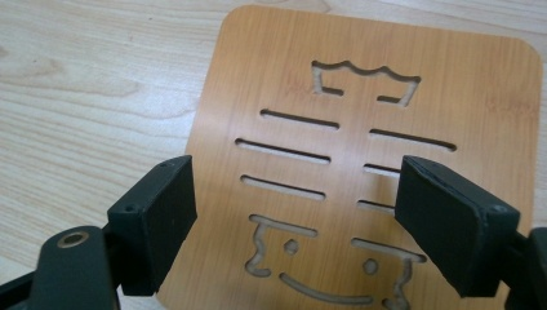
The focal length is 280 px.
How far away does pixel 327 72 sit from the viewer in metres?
0.127

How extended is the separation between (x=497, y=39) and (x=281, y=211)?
0.119 metres

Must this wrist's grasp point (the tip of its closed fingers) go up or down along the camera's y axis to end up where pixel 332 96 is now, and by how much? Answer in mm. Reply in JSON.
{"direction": "up", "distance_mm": 33}

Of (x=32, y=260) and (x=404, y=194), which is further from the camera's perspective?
(x=32, y=260)

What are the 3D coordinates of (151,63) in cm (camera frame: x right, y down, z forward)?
(-6.1, -4.5, 13.9)

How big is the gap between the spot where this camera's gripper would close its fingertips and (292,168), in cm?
0.8

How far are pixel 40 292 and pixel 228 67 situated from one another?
109 mm

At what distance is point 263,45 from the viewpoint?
13.3 centimetres

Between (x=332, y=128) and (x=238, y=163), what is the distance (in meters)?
0.044

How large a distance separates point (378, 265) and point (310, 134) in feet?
0.193

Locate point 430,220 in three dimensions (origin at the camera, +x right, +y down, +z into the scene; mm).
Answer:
(42, 17, 74)

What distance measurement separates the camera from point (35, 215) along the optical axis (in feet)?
0.429

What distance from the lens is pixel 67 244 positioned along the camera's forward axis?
2.32 inches

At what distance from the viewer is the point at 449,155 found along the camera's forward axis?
0.114 m

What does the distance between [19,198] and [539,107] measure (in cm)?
23.4

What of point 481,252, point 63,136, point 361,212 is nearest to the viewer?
point 481,252

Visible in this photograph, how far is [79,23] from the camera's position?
0.149 meters

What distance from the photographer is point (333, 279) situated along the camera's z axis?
0.357 ft

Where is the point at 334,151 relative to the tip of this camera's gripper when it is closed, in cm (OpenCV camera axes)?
(1.7, -0.8, 0.7)

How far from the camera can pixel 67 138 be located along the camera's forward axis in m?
0.137

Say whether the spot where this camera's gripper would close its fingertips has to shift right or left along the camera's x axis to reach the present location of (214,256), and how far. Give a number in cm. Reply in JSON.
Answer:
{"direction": "left", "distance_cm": 3.3}

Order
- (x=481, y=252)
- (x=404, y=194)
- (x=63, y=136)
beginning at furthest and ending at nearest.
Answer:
(x=63, y=136) > (x=404, y=194) > (x=481, y=252)

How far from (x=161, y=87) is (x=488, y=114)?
0.478 ft

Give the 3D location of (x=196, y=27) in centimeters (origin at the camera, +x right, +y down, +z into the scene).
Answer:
(-3.8, -6.4, 14.1)

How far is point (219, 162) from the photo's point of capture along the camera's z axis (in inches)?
4.91

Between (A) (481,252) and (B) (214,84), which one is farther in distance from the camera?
(B) (214,84)

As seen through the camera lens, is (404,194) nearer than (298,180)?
Yes
